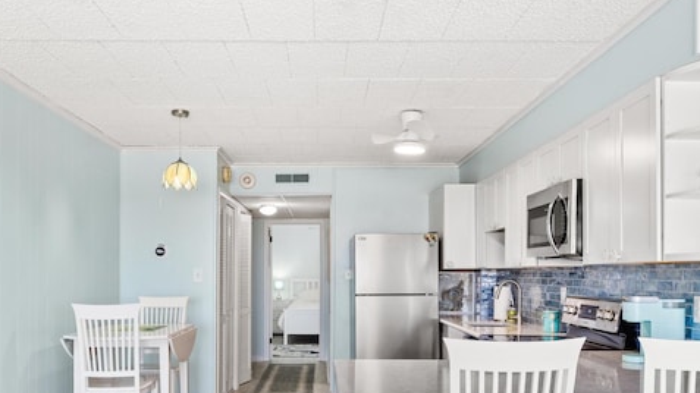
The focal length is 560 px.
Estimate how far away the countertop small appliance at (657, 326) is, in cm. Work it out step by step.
Endpoints: (638, 296), (638, 364)
Physical size ≈ 29.3 cm
Size in the image = 364 - 296 = 68 px
Depth = focal length × physical size / size in the image = 560 × 29.3 / 68 = 241.3 cm
